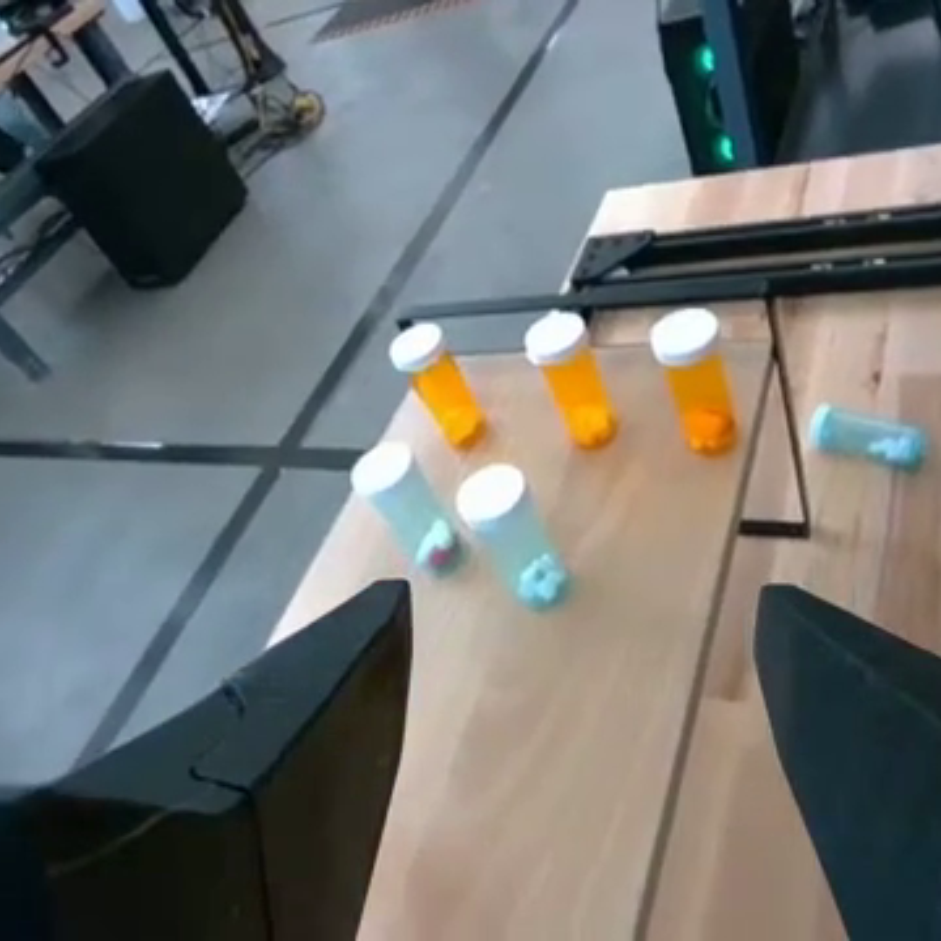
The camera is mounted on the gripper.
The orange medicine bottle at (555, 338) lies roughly 10.1 inches from the fingertips.
